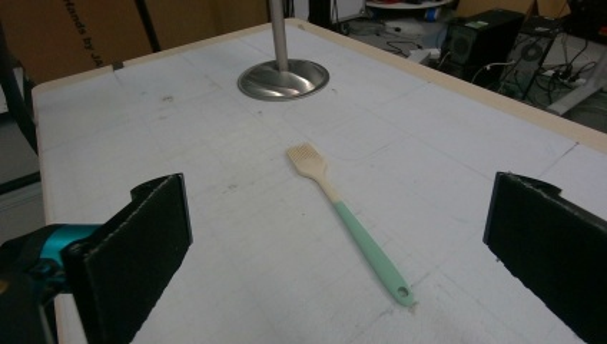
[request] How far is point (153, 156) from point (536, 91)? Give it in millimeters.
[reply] The distance is about 1888 mm.
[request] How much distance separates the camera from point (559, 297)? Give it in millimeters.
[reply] It's 67 mm away.
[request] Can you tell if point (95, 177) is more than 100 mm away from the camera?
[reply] yes
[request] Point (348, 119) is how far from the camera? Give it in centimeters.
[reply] About 40.5 cm from the camera.
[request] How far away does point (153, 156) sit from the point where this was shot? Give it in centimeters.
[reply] About 36.8 cm.
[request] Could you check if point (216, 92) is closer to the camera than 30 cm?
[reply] no
